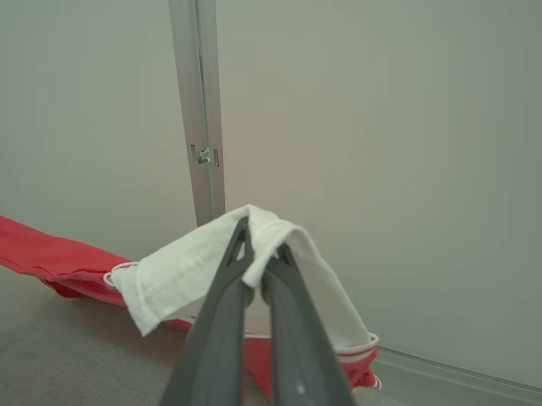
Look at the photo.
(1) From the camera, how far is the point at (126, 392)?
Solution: 28.0 centimeters, roughly.
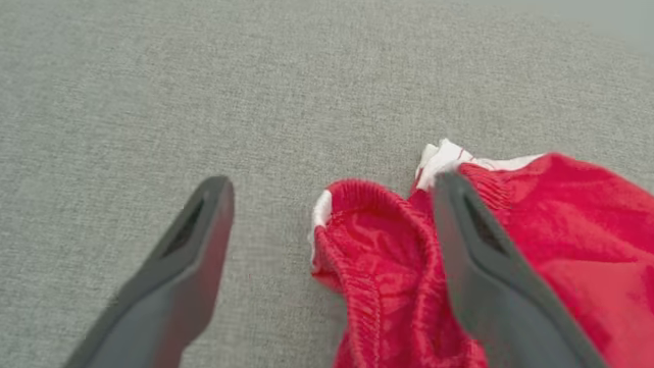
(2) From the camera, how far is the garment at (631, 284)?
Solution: 18.1 centimeters, roughly.
